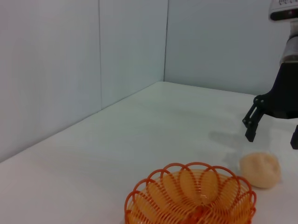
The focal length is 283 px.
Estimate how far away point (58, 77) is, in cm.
57.1
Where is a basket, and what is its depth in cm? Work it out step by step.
Position in the image: (191, 197)
Endpoints: (130, 192), (255, 192)
Size in the image = 255 - 130 = 125 px
Real size ≈ 15.7 cm
Distance = focal length · real size / size in the image = 283 · 15.7 / 125 = 35.5 cm
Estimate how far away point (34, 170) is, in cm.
46.8
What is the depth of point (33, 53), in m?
0.504
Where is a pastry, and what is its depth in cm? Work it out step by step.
Position in the image: (261, 169)
Endpoints: (260, 152), (260, 188)
Size in the image = 188 - 152 = 36 px
Real size ≈ 5.5 cm
Distance = focal length · real size / size in the image = 283 · 5.5 / 36 = 43.2 cm
